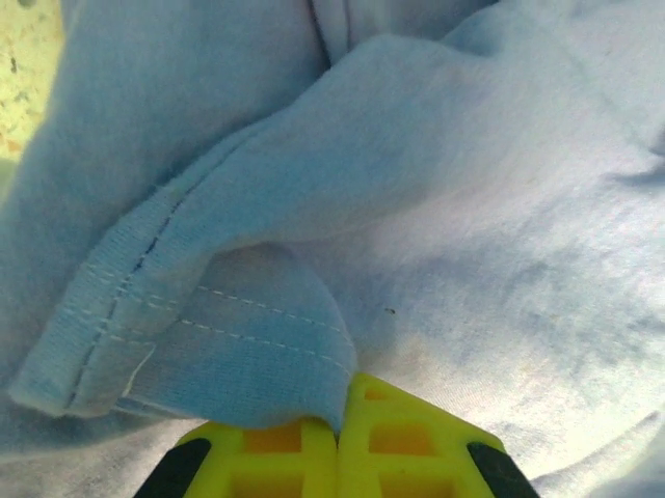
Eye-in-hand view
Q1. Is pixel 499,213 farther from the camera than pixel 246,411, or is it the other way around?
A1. pixel 499,213

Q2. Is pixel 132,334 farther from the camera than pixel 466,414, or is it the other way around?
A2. pixel 466,414

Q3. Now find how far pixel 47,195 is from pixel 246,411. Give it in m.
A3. 0.054

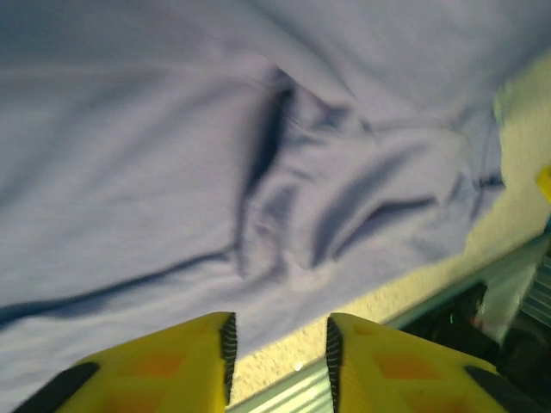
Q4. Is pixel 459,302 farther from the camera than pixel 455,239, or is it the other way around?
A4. pixel 459,302

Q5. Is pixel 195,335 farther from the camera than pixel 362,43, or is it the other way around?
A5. pixel 362,43

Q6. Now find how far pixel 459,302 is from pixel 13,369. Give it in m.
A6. 0.468

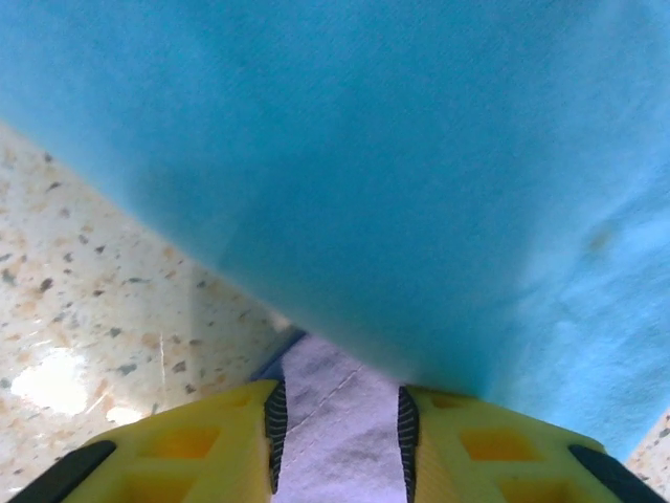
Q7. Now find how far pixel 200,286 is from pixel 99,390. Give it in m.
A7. 0.032

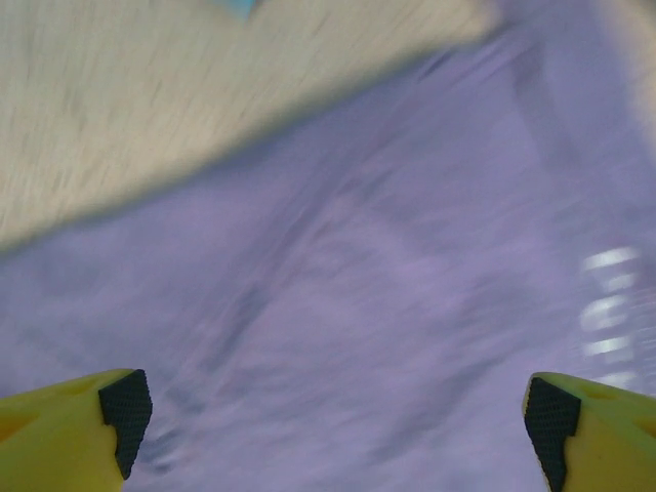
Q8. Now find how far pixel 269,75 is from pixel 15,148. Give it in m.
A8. 0.136

